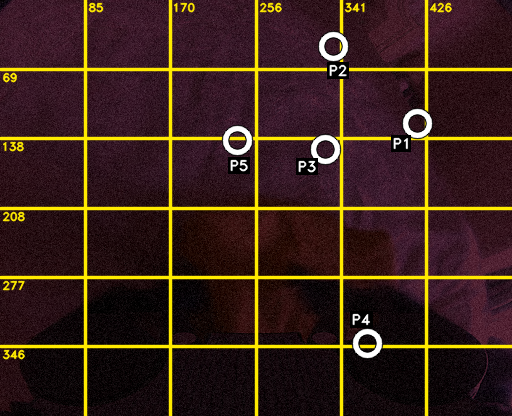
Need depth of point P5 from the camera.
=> The camera is 18.6cm from point P5.
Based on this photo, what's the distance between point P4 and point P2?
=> It's about 70.2cm.
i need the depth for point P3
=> It's about 23.9cm away.
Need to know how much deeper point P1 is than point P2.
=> Point P1 sits 32.5cm further back.
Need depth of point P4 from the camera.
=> 5.3cm from the camera.
